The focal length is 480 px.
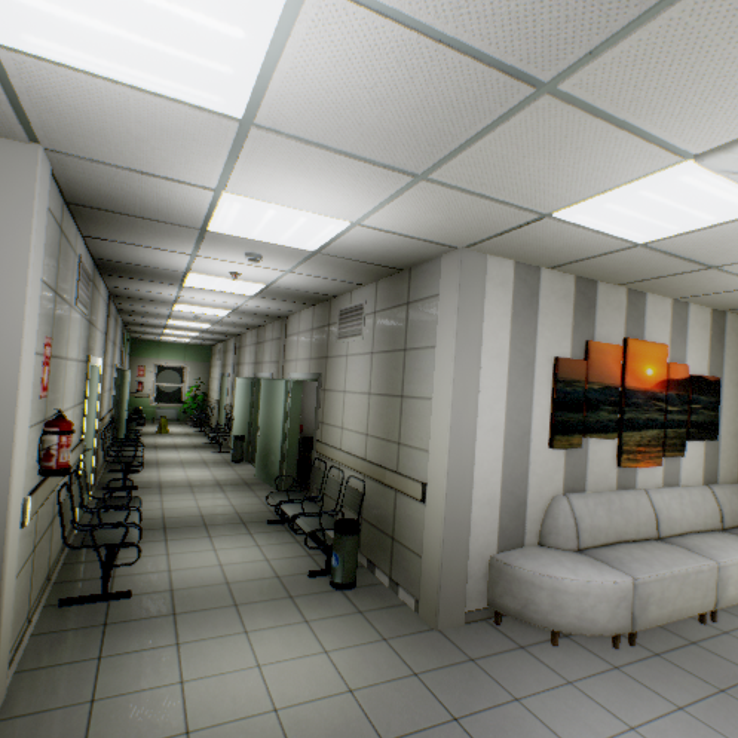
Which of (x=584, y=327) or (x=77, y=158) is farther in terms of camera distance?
(x=584, y=327)

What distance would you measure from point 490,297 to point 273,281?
3.07m

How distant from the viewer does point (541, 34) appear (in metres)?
1.63

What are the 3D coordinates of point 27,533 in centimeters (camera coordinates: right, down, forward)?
(-236, 115, 345)

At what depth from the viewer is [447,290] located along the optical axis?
13.9 ft

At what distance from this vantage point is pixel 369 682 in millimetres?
3249

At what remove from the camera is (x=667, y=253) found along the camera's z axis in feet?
12.5

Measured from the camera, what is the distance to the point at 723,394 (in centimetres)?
580

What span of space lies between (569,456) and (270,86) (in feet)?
13.5

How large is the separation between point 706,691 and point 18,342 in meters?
5.09

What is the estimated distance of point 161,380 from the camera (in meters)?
19.9

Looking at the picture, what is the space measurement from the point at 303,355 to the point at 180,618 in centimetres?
484

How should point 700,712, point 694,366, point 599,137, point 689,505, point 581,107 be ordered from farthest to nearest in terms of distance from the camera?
point 694,366 > point 689,505 > point 700,712 > point 599,137 > point 581,107

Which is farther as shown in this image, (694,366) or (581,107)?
(694,366)

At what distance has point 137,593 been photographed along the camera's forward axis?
4.48 meters

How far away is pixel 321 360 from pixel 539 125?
5520 millimetres

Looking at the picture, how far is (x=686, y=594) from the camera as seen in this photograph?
13.3ft

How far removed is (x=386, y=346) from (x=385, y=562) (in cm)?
231

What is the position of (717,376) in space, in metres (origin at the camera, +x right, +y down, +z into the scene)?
(4.44, 0.10, 5.74)

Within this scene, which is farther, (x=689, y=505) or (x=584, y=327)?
(x=689, y=505)

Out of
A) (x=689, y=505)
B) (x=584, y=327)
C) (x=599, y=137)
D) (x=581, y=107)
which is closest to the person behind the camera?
(x=581, y=107)

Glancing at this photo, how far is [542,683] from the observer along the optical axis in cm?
328

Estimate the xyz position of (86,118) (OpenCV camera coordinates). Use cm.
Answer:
(-141, -126, 252)
